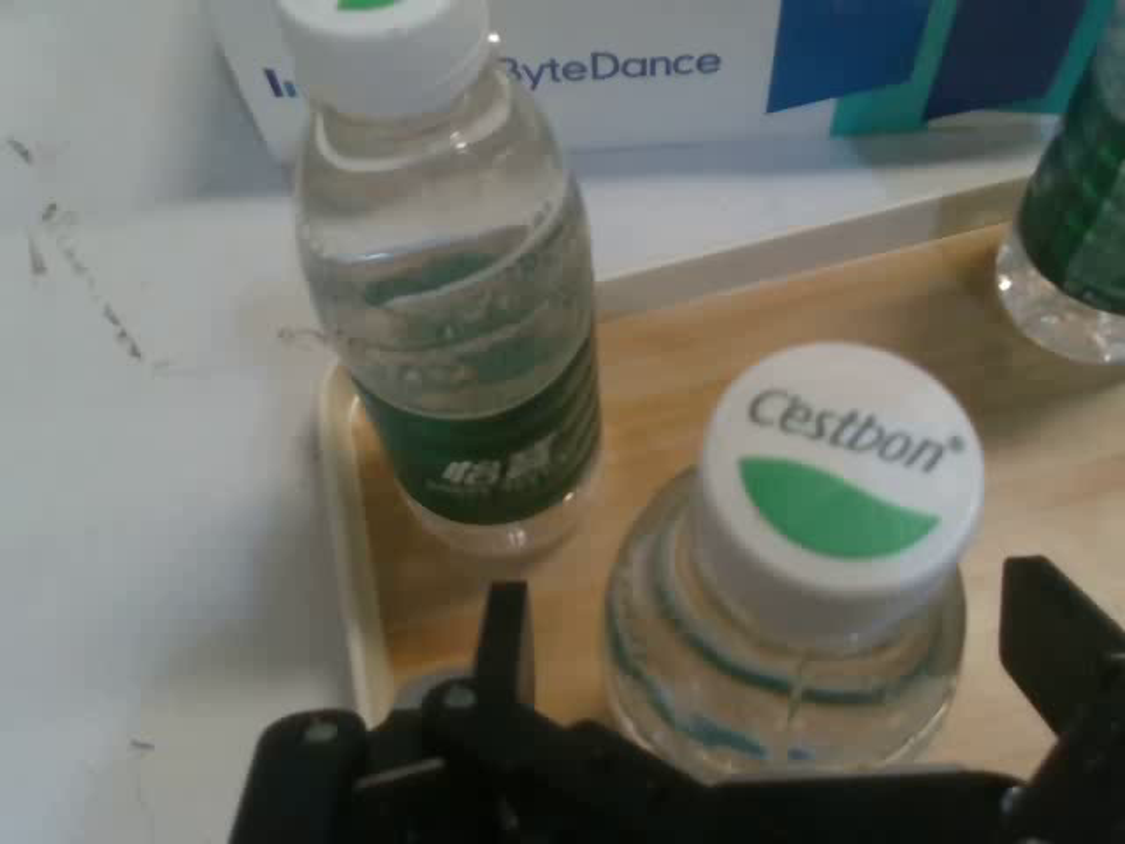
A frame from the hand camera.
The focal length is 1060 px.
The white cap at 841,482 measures 2.9 cm across.
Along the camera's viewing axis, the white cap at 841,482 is 11.5 cm out.
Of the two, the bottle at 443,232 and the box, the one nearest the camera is the bottle.
